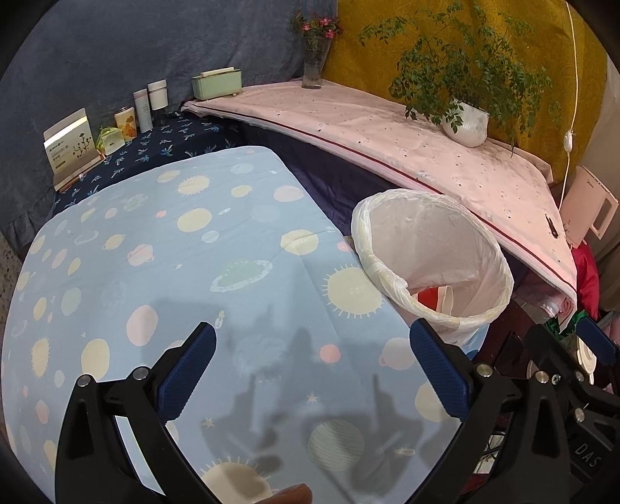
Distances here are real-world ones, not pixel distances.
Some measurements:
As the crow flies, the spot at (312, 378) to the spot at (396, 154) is 41.8 centimeters.
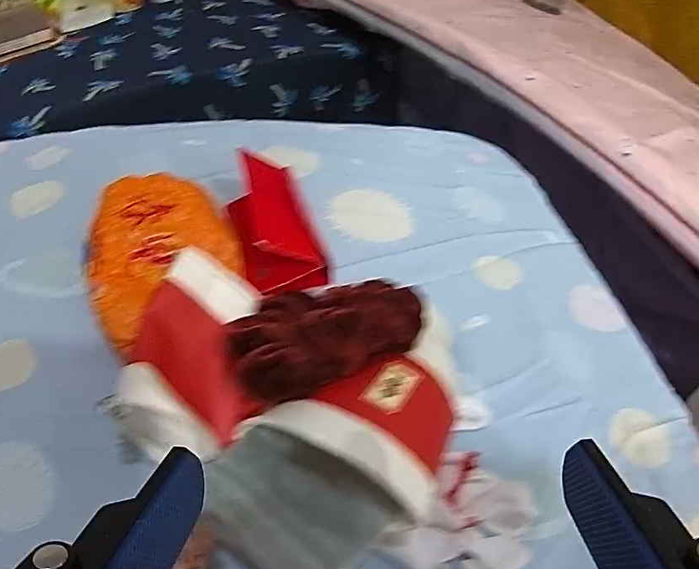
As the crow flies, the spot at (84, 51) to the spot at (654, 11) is 113.3 centimeters.
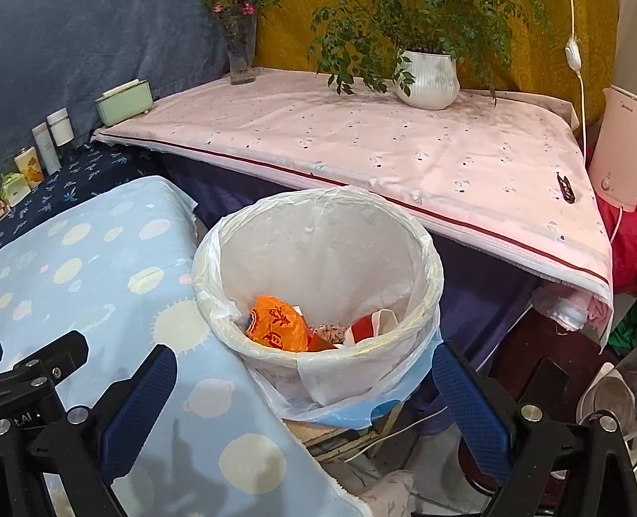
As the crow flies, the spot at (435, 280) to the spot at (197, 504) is 26.7 centimeters.
